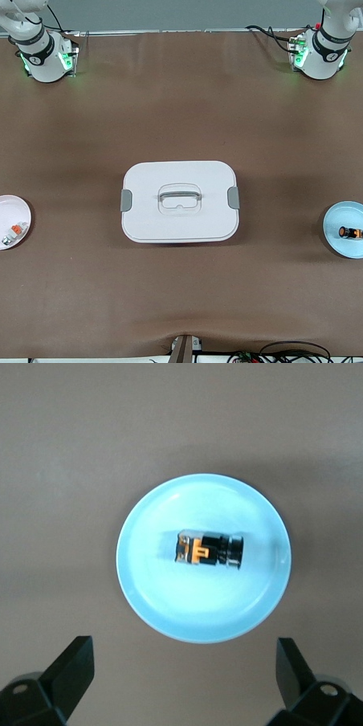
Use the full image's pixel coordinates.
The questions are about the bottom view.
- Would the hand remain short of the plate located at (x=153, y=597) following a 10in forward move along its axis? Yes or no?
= no
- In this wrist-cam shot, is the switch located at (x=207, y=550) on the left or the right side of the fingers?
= right
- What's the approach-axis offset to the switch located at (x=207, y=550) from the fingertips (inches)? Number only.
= 6
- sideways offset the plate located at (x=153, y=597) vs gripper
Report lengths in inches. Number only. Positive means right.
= -2
